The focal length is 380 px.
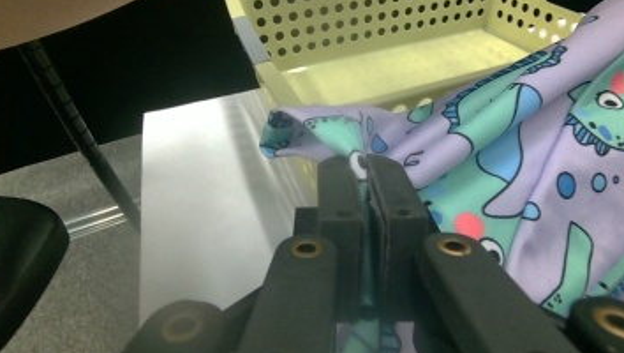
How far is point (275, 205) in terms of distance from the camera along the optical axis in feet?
0.811

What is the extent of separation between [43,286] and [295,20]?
0.281 m

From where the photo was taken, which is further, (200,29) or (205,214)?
(200,29)

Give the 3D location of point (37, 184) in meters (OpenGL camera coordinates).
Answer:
(-0.968, -0.027, -1.366)

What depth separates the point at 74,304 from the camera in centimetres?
100.3

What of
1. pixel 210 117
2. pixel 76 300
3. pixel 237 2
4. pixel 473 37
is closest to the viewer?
pixel 237 2

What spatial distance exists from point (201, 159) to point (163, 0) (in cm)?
89.4

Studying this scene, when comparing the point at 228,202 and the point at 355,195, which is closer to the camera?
the point at 355,195

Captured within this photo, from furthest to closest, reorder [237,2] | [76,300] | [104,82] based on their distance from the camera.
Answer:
[104,82] > [76,300] > [237,2]

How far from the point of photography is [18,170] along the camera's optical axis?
1431 millimetres

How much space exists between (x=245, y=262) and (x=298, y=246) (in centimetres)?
15.2

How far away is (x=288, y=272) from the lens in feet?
0.217

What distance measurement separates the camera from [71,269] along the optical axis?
1.085 metres

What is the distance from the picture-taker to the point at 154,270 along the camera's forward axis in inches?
8.59

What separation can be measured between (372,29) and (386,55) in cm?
3.0

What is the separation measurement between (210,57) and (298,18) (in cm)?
86.9

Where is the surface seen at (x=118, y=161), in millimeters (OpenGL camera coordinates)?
(-659, 52, -1317)

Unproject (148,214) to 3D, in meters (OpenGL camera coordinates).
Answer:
(-0.106, -0.024, -0.251)

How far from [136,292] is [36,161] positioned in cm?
60.8

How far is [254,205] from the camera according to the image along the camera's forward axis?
249 mm

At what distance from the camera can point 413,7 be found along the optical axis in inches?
14.70

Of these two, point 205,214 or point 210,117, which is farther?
point 210,117

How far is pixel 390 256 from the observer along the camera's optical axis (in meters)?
0.079
